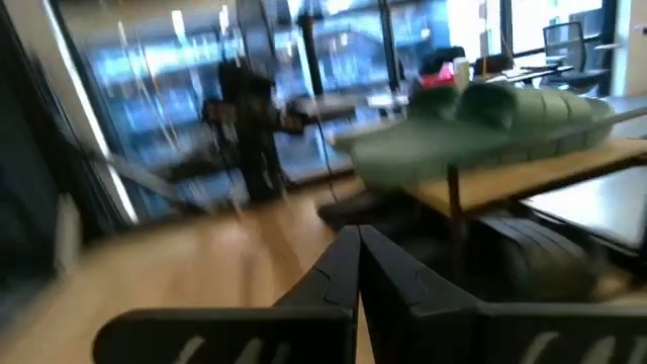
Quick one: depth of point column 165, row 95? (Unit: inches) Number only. 129.1
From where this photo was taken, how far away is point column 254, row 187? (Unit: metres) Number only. 0.750
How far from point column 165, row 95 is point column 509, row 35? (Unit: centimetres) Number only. 403.5
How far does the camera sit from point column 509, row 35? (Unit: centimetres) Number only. 401.6
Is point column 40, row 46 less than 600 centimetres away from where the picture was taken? yes
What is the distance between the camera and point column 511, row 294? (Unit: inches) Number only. 12.7
